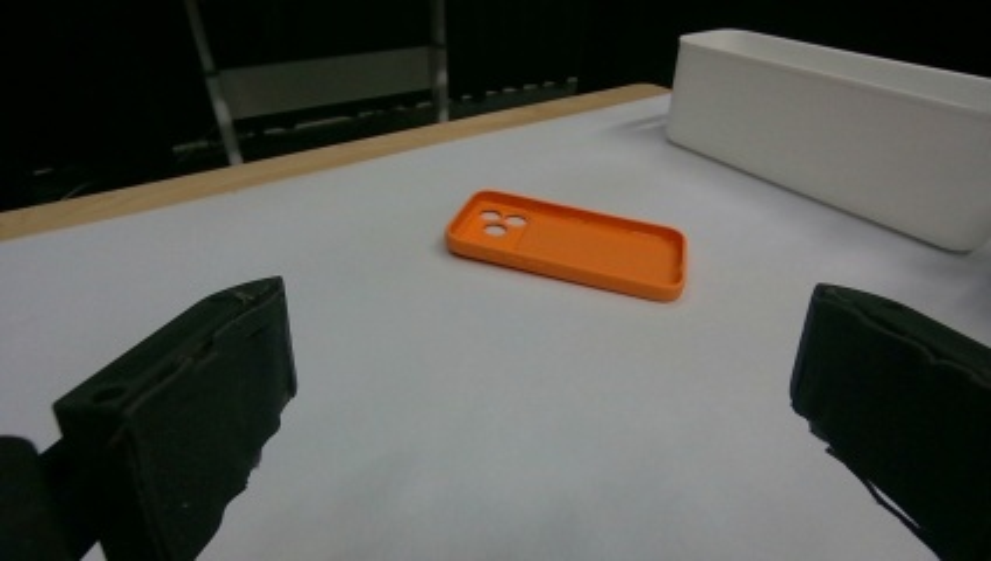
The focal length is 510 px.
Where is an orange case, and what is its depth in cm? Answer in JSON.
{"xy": [580, 246], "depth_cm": 34.3}
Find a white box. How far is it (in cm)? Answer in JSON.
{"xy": [854, 127], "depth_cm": 36.6}
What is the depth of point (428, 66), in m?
1.86
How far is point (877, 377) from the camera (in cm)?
6.2
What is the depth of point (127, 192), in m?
0.42
